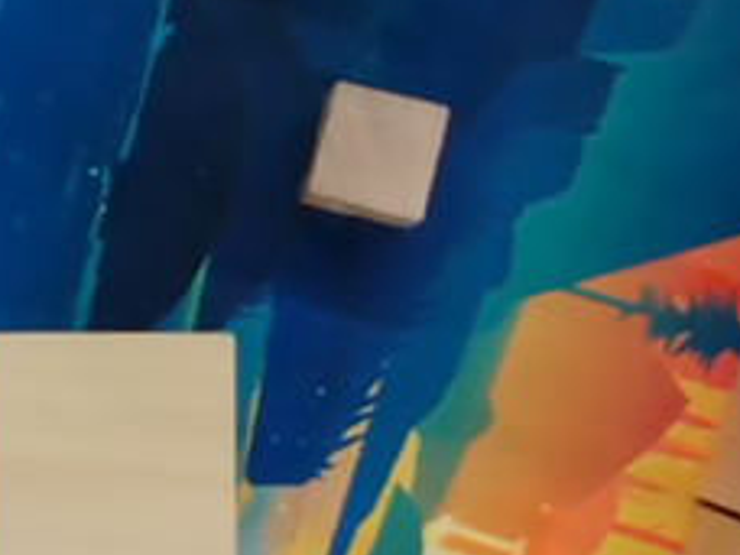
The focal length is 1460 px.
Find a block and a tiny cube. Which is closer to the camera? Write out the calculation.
Block: at (98, 407), depth ≈ 32.8 cm
Tiny cube: at (381, 128), depth ≈ 36.2 cm
Compare the depths: 32.8 < 36.2
Closer: block
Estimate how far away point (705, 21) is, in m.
0.397
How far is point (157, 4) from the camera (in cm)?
38.7
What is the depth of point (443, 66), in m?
0.392
